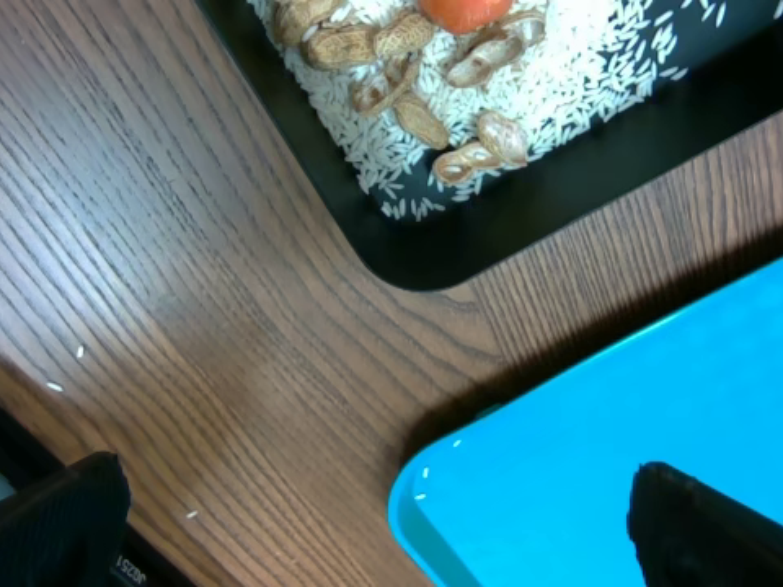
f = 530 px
<question>Report the distance the black tray seen at (764, 64) lies ahead of the fingertips along the gripper's heading. Measure in centimetres. Tell me briefly.</question>
<answer>11.7 centimeters.</answer>
<question>How big is the sideways gap from the hand to the black tray seen at (764, 64), and which way, in centimetres? Tell me briefly.</question>
<answer>Roughly 12.6 centimeters to the right.</answer>
